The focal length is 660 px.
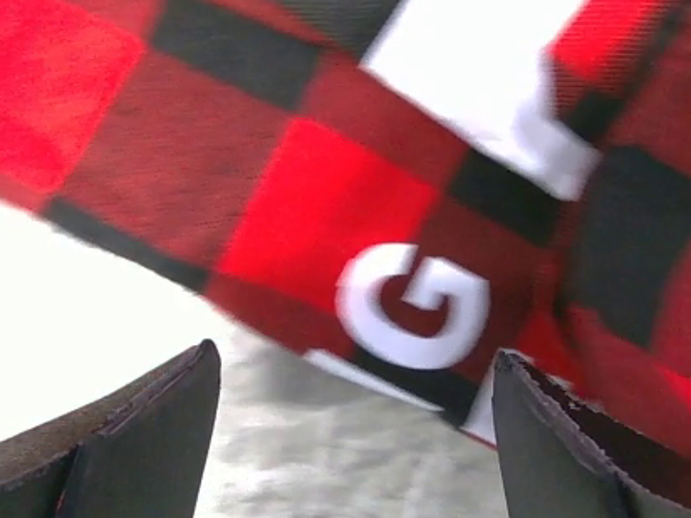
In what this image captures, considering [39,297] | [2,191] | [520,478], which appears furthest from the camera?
[39,297]

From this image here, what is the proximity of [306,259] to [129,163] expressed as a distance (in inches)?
1.70

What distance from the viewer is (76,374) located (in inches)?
7.08

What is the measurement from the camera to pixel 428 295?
160 millimetres

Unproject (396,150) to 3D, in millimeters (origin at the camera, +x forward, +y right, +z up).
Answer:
(145, 11, 24)

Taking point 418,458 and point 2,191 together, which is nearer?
point 2,191

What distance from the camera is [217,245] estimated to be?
14.6 cm

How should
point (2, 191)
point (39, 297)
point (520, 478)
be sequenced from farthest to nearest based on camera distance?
point (39, 297)
point (2, 191)
point (520, 478)

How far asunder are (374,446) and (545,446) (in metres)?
0.089

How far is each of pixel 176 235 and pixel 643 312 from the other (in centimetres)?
10.5

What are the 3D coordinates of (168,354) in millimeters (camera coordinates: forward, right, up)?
(177, -47, -26)

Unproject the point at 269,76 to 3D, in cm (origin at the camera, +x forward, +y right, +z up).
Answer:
(14.2, -1.6, 3.9)

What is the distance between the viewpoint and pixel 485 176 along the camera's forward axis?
0.491 feet

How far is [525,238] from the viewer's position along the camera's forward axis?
0.158 meters

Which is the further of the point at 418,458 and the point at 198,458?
the point at 418,458

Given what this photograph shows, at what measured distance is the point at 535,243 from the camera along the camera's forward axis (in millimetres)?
159

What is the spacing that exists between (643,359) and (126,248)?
11.9 centimetres

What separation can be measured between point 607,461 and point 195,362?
0.082 m

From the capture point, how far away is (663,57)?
0.124 m

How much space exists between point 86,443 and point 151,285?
86 mm

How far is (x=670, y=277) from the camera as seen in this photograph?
0.459ft

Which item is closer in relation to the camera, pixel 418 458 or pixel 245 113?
pixel 245 113

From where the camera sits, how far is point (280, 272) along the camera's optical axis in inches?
5.96
